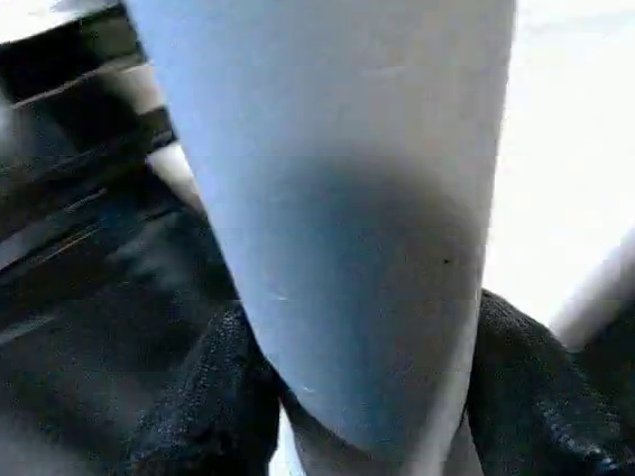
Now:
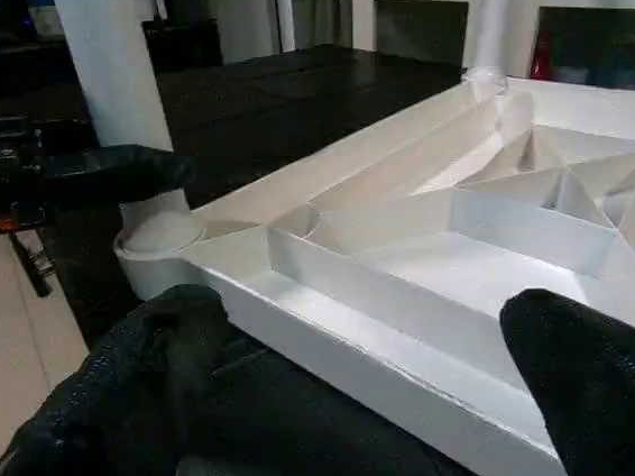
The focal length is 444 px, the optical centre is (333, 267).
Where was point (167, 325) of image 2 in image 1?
on the gripper
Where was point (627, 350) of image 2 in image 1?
on the gripper
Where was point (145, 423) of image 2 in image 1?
on the gripper
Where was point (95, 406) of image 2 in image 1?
on the gripper
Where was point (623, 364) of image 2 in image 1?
on the gripper
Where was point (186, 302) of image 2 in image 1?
on the gripper
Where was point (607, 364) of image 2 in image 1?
on the gripper
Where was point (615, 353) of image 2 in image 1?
on the gripper
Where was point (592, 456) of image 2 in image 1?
on the gripper
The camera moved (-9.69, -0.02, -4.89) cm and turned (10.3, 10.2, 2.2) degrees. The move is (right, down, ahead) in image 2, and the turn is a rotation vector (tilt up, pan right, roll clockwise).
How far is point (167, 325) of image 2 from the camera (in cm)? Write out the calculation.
Match in image 1: it moves with the camera, so can't triangulate
Estimated depth: about 7.7 cm
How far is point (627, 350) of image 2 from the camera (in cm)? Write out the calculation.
Match in image 1: it moves with the camera, so can't triangulate
Estimated depth: about 7.0 cm
